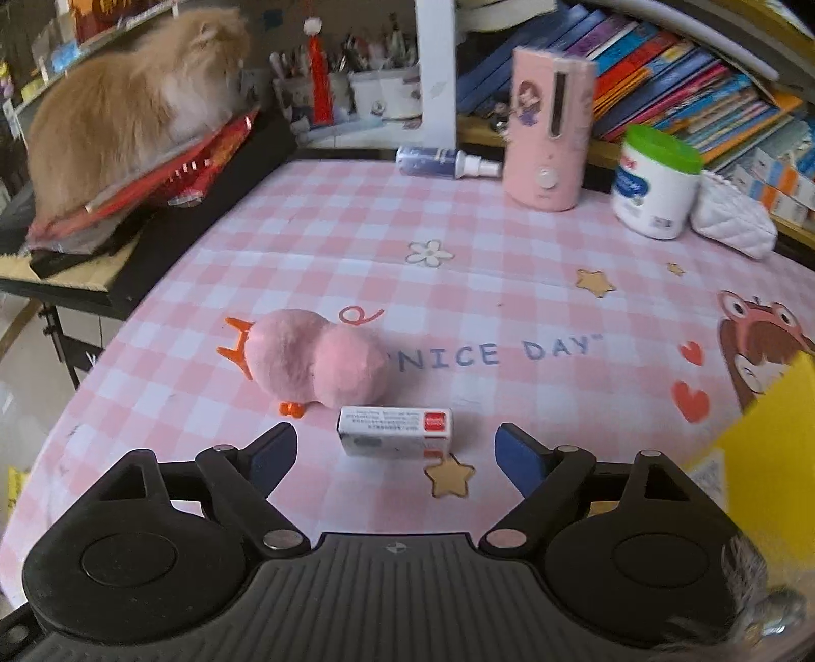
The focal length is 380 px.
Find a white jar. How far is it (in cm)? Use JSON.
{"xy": [654, 189], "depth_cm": 27.8}
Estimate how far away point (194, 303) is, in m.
0.28
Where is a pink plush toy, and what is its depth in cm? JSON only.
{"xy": [315, 357], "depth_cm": 18.6}
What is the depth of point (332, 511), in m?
0.17
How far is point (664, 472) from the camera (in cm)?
6.9
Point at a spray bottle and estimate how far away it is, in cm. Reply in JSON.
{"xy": [437, 162], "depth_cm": 38.1}
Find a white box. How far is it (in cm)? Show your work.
Position in the image: (386, 442)
Endpoints: (336, 431), (452, 435)
Size in the image = √((452 - 336)² + (435 - 431)²) = 116 px
Physical size ≈ 5.4 cm
Depth = focal length × physical size / size in the image = 380 × 5.4 / 116 = 17.7 cm
